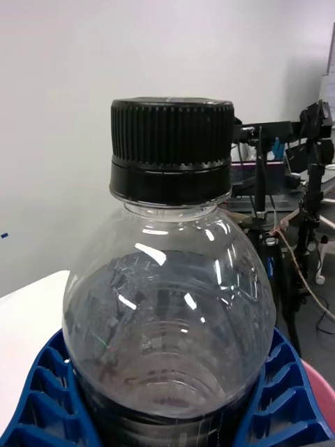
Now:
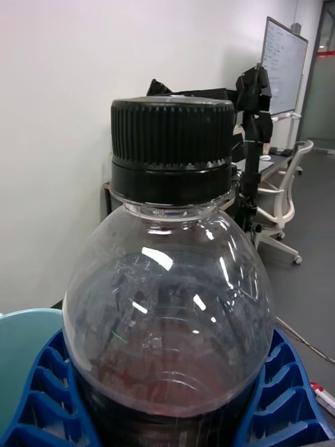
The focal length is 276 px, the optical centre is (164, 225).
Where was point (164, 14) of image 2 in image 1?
[227, 38]
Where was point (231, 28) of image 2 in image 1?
[294, 38]
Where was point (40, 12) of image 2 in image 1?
[124, 56]
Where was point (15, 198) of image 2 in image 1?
[98, 210]
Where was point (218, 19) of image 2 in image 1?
[280, 32]
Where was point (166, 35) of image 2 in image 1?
[229, 57]
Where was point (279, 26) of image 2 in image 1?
out of view
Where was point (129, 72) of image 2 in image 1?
[195, 94]
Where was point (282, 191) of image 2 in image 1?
out of view
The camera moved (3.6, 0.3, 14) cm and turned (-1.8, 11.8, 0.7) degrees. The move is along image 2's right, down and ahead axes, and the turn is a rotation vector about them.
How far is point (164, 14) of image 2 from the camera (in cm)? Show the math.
Same point in image 1: (227, 38)
Lens distortion: too large to triangulate
Estimated depth ≈ 178.9 cm
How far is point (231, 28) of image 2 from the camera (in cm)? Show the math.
Same point in image 1: (294, 38)
Lens distortion: too large to triangulate
Estimated depth ≈ 250.3 cm
